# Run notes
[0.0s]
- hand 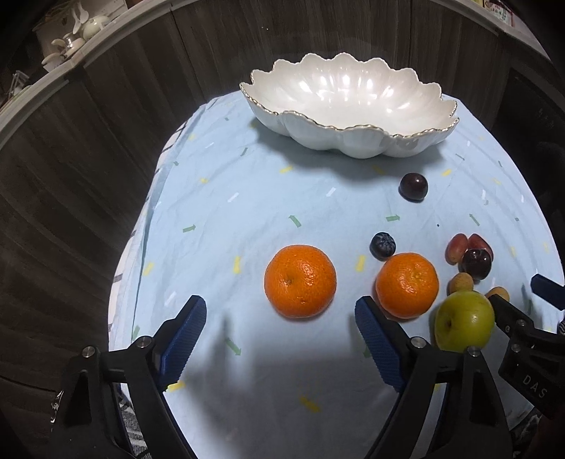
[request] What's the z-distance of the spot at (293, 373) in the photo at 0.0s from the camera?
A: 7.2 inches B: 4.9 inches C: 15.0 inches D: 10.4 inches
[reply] B: 4.9 inches
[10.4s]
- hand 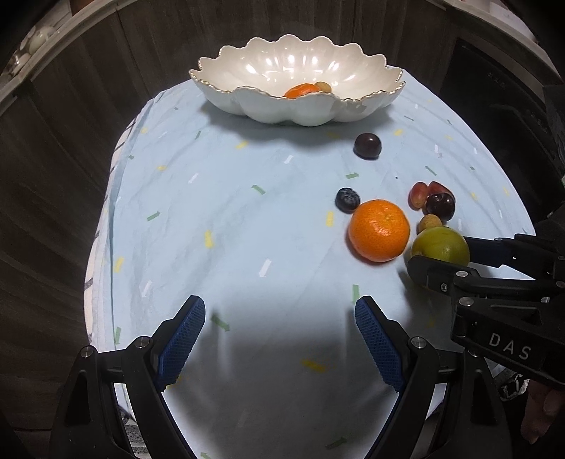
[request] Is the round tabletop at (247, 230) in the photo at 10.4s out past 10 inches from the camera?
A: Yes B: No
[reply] B: No
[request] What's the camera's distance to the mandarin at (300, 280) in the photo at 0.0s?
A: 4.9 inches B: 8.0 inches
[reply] A: 4.9 inches
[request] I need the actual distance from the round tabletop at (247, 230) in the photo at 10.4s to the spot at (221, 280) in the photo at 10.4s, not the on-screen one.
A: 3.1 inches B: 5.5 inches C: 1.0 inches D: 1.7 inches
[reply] D: 1.7 inches
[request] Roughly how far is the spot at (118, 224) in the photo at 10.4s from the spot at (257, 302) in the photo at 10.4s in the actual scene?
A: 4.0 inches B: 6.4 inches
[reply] B: 6.4 inches
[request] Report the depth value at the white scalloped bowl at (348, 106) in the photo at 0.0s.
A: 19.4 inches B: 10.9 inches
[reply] B: 10.9 inches
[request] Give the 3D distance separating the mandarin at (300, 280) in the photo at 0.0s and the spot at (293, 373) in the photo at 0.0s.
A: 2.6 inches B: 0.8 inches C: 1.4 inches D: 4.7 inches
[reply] A: 2.6 inches
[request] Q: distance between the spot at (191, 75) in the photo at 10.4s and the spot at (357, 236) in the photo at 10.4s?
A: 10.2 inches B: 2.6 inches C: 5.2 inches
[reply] A: 10.2 inches
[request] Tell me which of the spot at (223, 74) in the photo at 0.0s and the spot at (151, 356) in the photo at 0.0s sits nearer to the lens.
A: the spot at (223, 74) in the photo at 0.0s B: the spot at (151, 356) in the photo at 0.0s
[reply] B: the spot at (151, 356) in the photo at 0.0s
